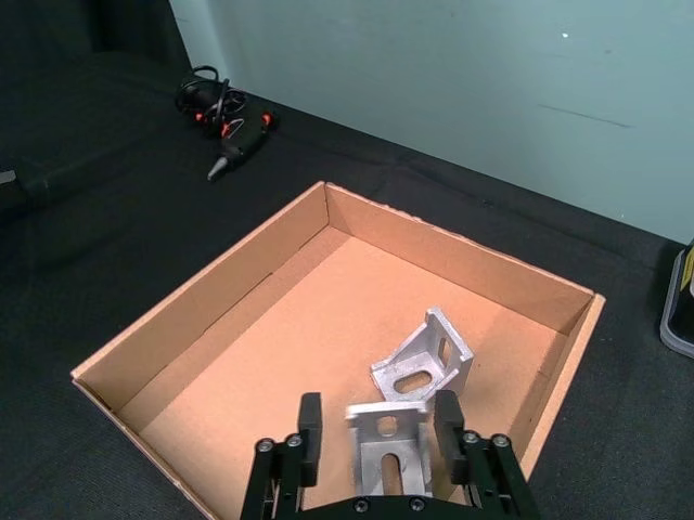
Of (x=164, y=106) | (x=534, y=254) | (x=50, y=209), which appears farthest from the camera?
(x=164, y=106)

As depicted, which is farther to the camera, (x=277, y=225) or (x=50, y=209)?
(x=50, y=209)

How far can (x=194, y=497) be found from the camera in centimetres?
18.8

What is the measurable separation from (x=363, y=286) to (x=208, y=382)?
116 millimetres

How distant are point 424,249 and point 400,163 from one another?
136 millimetres

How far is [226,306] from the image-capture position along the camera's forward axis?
27.8 centimetres

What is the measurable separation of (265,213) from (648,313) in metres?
0.28

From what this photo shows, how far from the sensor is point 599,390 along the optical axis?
0.23 m

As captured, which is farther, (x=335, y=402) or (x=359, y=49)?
(x=359, y=49)

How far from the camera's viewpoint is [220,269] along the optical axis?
0.26 meters

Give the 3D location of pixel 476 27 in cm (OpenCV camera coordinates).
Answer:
(17.6, -31.6, 57.3)

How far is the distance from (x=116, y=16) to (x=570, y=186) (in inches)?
30.90

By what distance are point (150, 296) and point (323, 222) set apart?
0.448ft

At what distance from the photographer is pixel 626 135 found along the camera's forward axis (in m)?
0.53

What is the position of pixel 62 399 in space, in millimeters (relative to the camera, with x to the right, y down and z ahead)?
(-163, 80, 243)

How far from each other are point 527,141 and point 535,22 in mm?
159

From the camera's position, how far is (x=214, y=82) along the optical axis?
0.45 metres

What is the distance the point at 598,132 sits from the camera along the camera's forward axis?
0.55 m

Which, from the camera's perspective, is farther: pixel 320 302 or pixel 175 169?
pixel 175 169

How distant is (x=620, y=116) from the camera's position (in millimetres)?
524

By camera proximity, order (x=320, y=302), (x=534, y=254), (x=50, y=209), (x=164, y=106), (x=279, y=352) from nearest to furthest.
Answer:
(x=279, y=352) → (x=320, y=302) → (x=534, y=254) → (x=50, y=209) → (x=164, y=106)

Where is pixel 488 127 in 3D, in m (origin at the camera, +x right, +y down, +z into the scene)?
(0.217, -0.205, 0.650)

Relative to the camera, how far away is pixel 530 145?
2.043ft
